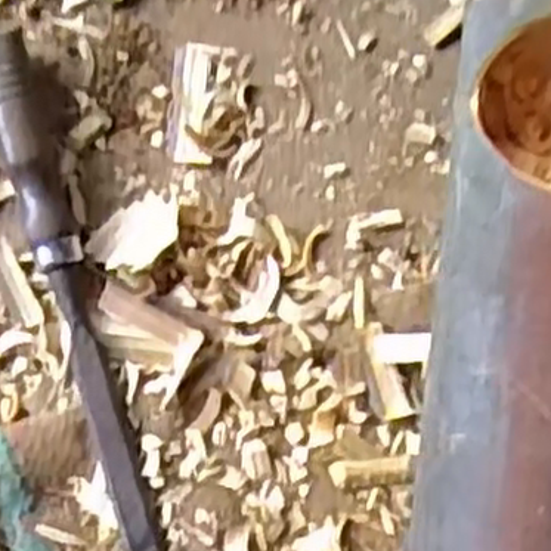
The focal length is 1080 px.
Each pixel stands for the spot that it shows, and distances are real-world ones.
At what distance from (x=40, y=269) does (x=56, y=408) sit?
0.205ft

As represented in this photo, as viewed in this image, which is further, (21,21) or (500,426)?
(21,21)

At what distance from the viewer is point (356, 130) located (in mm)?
504

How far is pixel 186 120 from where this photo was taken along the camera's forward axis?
492mm

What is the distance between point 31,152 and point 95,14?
78mm

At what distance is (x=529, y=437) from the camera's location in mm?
406

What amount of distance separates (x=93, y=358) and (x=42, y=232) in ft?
0.20

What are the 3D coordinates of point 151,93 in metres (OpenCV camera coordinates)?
(-0.057, -0.083, 0.499)

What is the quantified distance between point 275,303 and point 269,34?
127mm

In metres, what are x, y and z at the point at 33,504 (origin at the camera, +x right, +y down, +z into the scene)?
(-0.105, 0.099, 0.461)

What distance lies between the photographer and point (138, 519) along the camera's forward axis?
18.12 inches

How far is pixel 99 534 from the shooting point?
18.27 inches

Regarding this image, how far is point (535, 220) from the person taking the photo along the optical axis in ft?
1.36

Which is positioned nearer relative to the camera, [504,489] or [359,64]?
[504,489]

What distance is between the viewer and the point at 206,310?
1.568 feet

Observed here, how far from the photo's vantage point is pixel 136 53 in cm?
50.2

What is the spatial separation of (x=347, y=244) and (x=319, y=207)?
2.2 centimetres

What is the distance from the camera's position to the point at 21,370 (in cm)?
47.5

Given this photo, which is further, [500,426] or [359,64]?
[359,64]

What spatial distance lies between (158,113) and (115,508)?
0.18m

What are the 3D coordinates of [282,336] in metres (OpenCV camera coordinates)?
(0.003, 0.027, 0.479)
